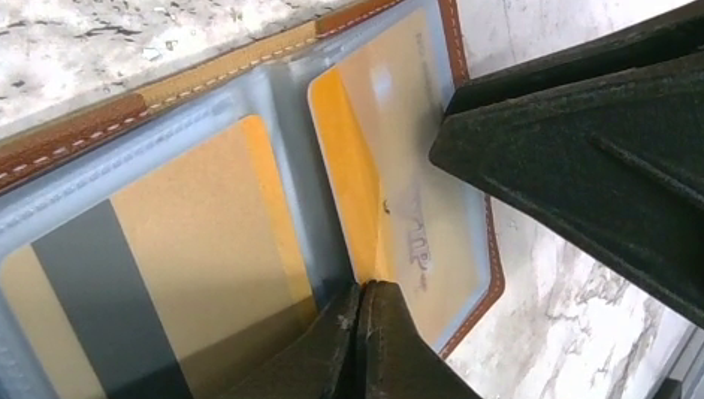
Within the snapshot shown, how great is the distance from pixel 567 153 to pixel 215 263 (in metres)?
0.080

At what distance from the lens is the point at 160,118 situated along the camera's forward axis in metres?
0.107

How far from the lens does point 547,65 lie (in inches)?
6.23

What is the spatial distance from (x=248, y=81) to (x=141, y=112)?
0.021m

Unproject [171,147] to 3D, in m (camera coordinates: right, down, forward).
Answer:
(-0.029, -0.008, 0.106)

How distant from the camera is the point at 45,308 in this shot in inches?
3.62

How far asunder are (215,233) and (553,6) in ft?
0.561

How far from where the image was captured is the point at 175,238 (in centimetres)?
10.8

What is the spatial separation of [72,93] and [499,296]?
15.9cm

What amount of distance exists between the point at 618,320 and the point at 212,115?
28.9cm

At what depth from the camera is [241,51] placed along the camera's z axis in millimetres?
124

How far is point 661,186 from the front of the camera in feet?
0.456

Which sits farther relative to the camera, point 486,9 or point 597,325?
point 597,325

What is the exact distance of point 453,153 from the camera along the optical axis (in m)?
0.151

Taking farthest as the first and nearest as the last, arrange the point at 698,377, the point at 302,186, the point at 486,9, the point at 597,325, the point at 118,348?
the point at 698,377, the point at 597,325, the point at 486,9, the point at 302,186, the point at 118,348

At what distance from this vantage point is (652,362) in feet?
1.320

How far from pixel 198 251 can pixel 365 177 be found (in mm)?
49

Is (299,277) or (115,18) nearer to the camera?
(115,18)

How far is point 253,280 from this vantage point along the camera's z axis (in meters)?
0.122

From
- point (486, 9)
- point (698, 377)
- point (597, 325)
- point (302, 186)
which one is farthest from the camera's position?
point (698, 377)

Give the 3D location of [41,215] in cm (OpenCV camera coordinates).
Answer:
(-4.2, 0.2, 9.1)

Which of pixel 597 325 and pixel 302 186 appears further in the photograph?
pixel 597 325

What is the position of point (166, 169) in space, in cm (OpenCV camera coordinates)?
(-2.9, -0.5, 10.6)
